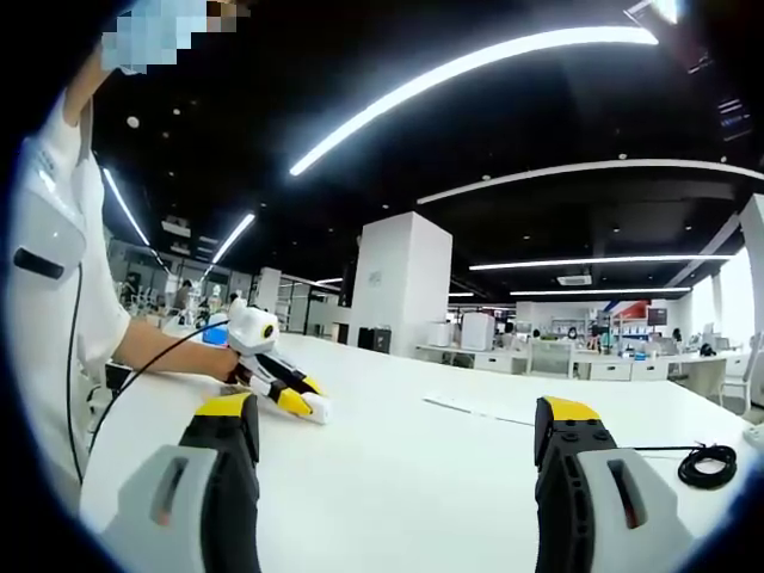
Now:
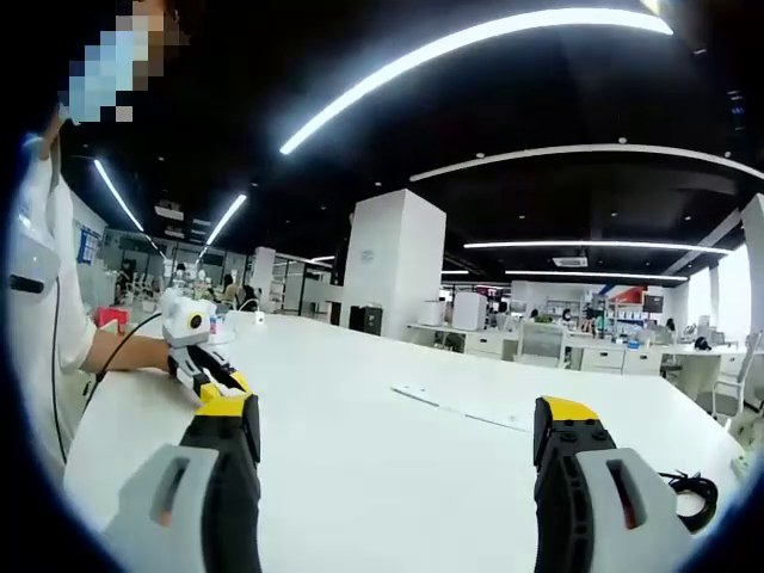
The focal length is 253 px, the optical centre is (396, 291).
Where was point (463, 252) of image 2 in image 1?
[469, 274]
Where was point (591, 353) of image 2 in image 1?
[598, 368]
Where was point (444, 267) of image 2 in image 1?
[451, 290]
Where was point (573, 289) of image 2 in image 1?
[578, 308]
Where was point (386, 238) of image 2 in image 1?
[393, 260]
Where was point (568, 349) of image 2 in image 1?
[576, 365]
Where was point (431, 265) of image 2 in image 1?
[438, 287]
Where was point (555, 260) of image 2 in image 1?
[559, 280]
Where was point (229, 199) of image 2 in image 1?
[237, 219]
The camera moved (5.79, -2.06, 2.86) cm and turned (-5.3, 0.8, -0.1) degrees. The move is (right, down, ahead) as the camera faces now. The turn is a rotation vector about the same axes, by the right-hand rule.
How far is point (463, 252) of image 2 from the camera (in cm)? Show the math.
Match in image 1: (469, 274)
Lens distortion: small
Corrected for the turn = (469, 274) rotated by (5.3, -0.8, 0.1) degrees = (466, 251)
Disparity in x = 466 - 463 = 3 px, too small to triangulate
Depth by eye: about 541.3 cm
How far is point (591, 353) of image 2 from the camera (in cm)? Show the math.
Match in image 1: (598, 368)
Lens distortion: too large to triangulate
Depth by eye: about 158.4 cm
